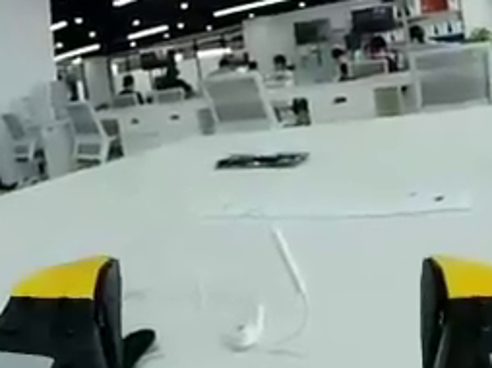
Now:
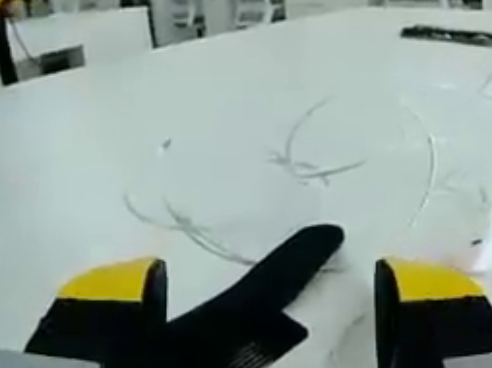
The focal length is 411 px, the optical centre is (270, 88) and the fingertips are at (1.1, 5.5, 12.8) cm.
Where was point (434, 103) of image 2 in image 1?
[234, 230]
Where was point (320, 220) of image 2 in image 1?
[140, 328]
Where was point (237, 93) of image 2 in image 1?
[76, 239]
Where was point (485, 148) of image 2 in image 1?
[267, 261]
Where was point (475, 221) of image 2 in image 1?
[243, 314]
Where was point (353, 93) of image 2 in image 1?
[169, 230]
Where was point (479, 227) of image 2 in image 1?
[244, 317]
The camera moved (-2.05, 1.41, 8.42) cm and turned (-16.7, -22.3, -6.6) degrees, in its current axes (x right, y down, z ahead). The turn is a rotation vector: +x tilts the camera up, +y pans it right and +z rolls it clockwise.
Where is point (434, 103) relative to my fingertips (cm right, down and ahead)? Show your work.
Match in image 1: (234, 230)
Lens distortion: too large to triangulate
Estimated depth ≈ 30.3 cm
Right of the camera ≈ 12.8 cm
Down from the camera ≈ 1.2 cm
From the fingertips = (right, down, depth) - fingertips = (12.8, 1.2, 30.3) - (1.1, 5.5, 12.8) = (11.7, -4.3, 17.5) cm
Is that point where the fingertips would close? no
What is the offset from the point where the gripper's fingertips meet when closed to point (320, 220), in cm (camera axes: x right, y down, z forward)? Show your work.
Match in image 1: (140, 328)
Lens distortion: too large to triangulate
Estimated depth ≈ 17.1 cm
Right of the camera ≈ 2.2 cm
Down from the camera ≈ 5.7 cm
From the fingertips = (right, down, depth) - fingertips = (2.2, 5.7, 17.1) - (1.1, 5.5, 12.8) = (1.1, 0.2, 4.3) cm
Is that point where the fingertips would close? no
